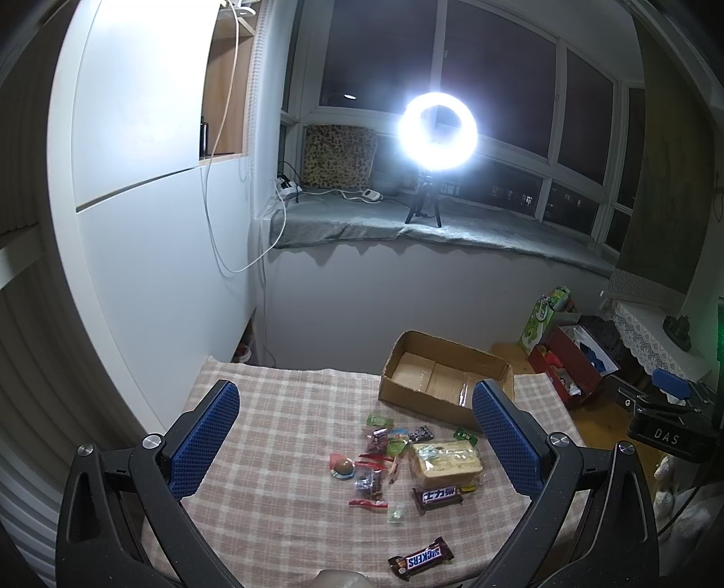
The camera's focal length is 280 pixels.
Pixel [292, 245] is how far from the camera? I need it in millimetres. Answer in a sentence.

The distance from the camera to pixel [292, 245] is 855 millimetres.

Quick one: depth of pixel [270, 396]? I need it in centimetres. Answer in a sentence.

The camera is separated from pixel [270, 396] by 48.8 centimetres.

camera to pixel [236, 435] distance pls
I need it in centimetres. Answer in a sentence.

The depth of pixel [236, 435] is 40.3 centimetres.

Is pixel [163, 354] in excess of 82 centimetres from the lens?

nope

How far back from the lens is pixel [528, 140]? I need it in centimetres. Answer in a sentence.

Measured from the camera, pixel [528, 140] is 131.0 centimetres away.

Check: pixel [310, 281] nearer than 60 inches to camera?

yep

